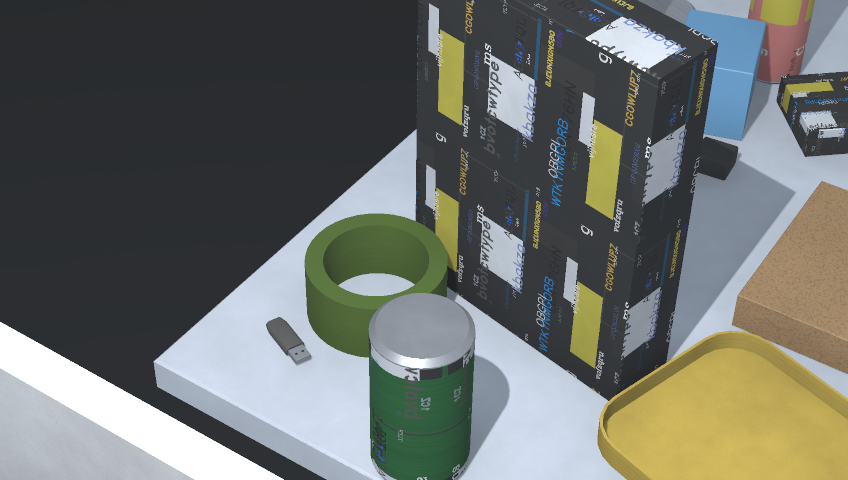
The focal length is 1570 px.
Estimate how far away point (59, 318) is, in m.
2.08
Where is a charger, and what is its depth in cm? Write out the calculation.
Pixel: (717, 158)
Edge pixels: (711, 176), (721, 142)
Apparent span = √((721 − 711)² + (176 − 142)²) = 35 px
True span ≈ 3.0 cm
Depth = focal length × true span ÷ apparent span = 1570 × 3.0 ÷ 35 = 134.6 cm
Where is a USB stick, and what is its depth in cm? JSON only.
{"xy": [288, 340], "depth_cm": 111.4}
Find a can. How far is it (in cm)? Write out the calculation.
Pixel: (421, 387)
Edge pixels: (369, 386), (472, 386)
Apparent span = 472 − 369 = 103 px
True span ≈ 6.4 cm
Depth = focal length × true span ÷ apparent span = 1570 × 6.4 ÷ 103 = 97.6 cm
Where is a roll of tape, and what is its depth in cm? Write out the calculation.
Pixel: (363, 256)
Edge pixels: (309, 321), (428, 229)
Apparent span = √((428 − 309)² + (321 − 229)²) = 150 px
True span ≈ 11.0 cm
Depth = focal length × true span ÷ apparent span = 1570 × 11.0 ÷ 150 = 115.1 cm
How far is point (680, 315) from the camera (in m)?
1.15
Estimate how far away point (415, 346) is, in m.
0.95
